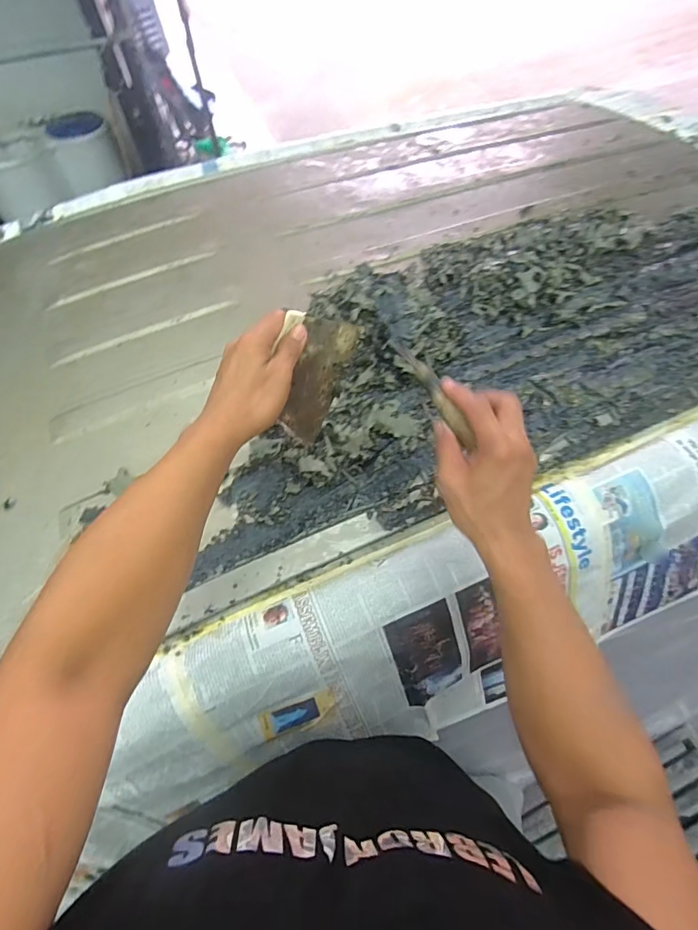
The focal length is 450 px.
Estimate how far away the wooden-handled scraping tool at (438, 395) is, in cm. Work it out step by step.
Edges: (391, 339), (471, 452)
Real size across the line of sight ≈ 12.6 cm
Apparent size = √((471 - 391)² + (452 - 339)²) = 138 px
Depth = focal length × real size / apparent size = 450 × 12.6 / 138 = 41.1 cm
